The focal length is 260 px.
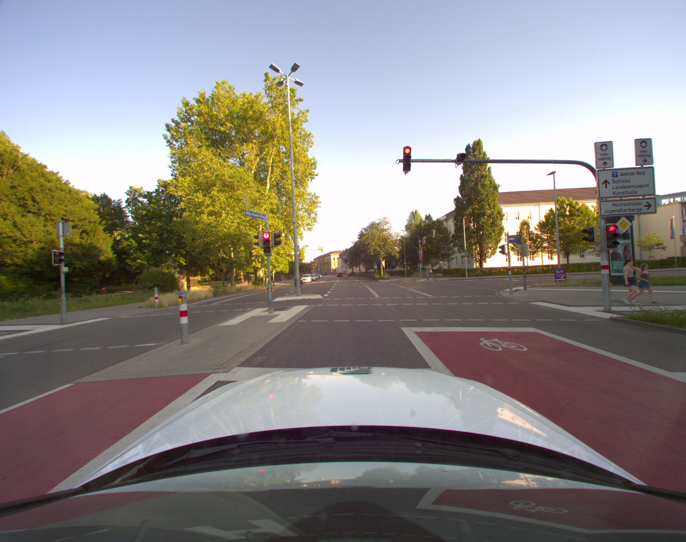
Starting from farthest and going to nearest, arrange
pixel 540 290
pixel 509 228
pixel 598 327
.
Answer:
pixel 509 228 → pixel 540 290 → pixel 598 327

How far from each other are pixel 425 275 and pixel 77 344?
141 feet

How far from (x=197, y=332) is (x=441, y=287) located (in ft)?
61.3

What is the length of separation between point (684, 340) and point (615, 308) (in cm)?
446

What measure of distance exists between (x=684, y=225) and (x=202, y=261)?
89.9 metres

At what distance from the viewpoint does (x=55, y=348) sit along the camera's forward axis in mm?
6573

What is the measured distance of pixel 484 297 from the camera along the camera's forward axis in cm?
1416

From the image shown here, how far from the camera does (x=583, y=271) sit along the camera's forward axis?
3555 centimetres

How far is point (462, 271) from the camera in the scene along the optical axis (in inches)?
1530

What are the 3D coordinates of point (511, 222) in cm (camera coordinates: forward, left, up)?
(5142, -3282, 922)

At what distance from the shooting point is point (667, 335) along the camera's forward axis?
19.3 ft

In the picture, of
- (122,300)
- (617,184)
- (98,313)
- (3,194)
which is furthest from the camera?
(3,194)

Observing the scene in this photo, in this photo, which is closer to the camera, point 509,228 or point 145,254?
point 145,254

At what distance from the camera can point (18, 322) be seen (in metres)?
11.9

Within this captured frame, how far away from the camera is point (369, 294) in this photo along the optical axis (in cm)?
1744

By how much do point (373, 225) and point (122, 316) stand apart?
37.0 meters

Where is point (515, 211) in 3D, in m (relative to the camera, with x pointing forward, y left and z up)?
(51.39, -33.67, 11.37)

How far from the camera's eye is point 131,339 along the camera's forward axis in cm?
717

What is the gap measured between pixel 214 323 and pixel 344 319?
457cm

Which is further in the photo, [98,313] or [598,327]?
[98,313]

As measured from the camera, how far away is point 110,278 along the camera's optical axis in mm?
45872

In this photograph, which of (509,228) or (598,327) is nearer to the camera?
(598,327)

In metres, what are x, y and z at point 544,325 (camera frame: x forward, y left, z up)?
(7.13, -5.46, -1.52)
